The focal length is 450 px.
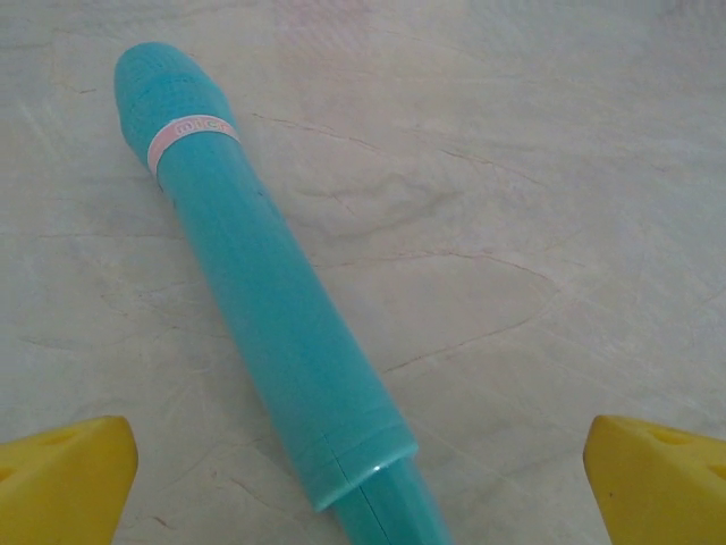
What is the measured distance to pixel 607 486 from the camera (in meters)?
0.087

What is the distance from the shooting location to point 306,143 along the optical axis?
0.222 metres

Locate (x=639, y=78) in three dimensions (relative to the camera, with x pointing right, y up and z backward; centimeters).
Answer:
(17.0, 11.7, -26.5)

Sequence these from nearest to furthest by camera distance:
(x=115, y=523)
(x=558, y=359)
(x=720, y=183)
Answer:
(x=115, y=523) < (x=558, y=359) < (x=720, y=183)

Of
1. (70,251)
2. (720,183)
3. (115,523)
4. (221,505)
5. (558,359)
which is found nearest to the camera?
(115,523)

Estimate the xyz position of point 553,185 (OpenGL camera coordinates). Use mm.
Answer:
(92, 41, -208)

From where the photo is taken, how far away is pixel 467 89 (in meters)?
0.254

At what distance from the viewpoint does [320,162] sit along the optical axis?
8.43 inches

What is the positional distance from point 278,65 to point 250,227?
0.162 meters

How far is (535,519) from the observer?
4.98 inches

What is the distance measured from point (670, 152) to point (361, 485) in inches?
8.96

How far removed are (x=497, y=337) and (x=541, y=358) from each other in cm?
1.6

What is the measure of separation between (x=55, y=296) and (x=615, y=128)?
0.275 m

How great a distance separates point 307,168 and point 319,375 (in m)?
0.120

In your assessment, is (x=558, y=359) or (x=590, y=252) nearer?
(x=558, y=359)

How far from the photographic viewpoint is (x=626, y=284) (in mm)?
176

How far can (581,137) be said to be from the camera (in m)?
0.230

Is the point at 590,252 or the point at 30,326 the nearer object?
the point at 30,326

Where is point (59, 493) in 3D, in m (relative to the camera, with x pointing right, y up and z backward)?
(-0.049, -0.036, -0.072)

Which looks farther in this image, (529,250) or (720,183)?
(720,183)

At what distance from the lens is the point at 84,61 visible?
26.4cm

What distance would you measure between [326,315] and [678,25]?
34.2 cm

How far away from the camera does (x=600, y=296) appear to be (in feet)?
0.563
